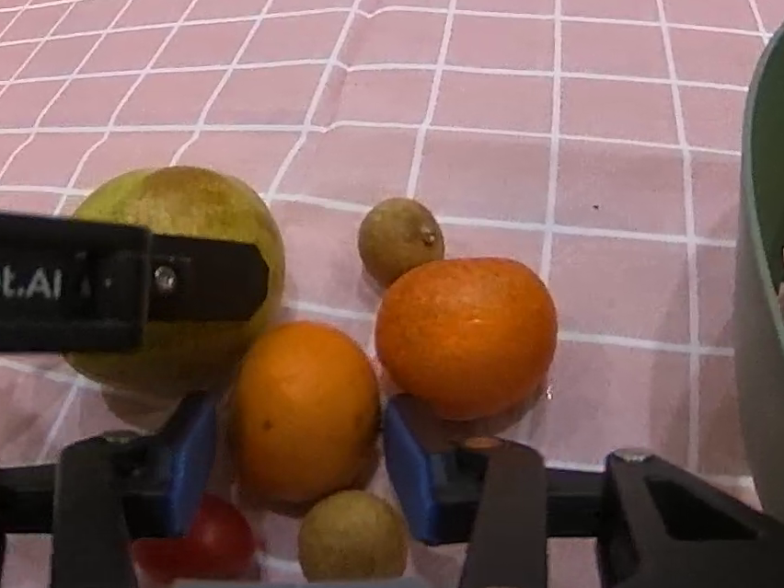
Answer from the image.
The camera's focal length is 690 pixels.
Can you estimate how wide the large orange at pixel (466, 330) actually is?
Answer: 1.7 inches
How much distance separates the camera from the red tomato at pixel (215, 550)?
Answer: 6.0 inches
